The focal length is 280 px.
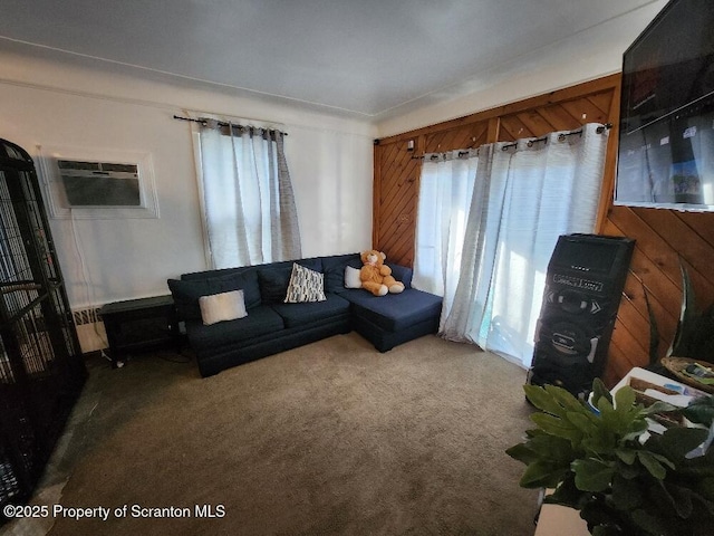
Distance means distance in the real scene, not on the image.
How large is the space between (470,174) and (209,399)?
3215 mm

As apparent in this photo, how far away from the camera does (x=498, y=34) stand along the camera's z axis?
6.14 feet

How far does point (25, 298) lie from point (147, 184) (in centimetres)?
138

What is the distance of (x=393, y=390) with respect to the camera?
2367 millimetres

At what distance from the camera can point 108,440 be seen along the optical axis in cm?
184

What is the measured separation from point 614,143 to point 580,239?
0.77 meters

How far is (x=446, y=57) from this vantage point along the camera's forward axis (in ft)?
7.14

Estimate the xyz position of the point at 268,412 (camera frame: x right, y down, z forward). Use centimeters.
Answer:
(-66, 108, 211)

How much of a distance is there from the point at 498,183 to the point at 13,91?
4139mm

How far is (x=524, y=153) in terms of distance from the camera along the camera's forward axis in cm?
252

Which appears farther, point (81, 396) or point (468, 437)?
point (81, 396)

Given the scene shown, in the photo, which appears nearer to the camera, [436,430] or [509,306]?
[436,430]

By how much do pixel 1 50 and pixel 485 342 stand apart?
4711 millimetres

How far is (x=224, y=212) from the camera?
10.4 ft

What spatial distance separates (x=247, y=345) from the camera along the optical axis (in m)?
2.68

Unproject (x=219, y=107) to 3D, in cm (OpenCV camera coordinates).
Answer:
(-145, -169, 297)

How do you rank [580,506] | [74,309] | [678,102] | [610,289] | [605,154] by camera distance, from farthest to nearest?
[74,309] → [605,154] → [610,289] → [678,102] → [580,506]

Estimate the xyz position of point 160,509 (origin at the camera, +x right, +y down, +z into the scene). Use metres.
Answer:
(-1.01, 1.24, 1.45)

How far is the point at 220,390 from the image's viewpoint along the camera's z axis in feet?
7.68

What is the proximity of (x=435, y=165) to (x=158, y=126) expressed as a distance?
9.61 feet

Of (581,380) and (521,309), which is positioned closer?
(581,380)

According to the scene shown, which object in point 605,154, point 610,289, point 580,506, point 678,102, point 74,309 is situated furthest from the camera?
point 74,309

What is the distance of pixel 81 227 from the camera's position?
2596 mm
